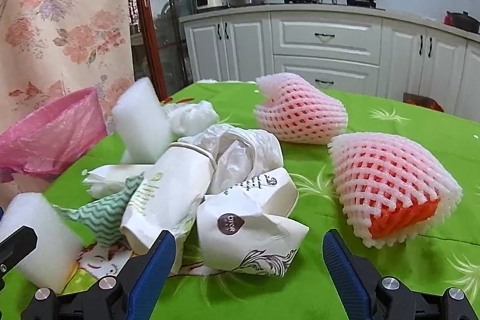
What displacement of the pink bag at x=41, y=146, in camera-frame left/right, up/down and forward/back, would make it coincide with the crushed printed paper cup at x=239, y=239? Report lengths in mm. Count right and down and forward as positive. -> 286, 76, -114
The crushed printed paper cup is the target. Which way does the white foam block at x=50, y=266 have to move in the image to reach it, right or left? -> right
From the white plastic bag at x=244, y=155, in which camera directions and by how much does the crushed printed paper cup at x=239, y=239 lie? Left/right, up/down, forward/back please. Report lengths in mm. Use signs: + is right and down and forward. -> -2, 51, -47
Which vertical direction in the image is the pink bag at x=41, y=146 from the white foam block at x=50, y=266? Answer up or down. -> up
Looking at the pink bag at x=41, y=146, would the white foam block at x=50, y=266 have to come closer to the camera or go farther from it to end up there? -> farther
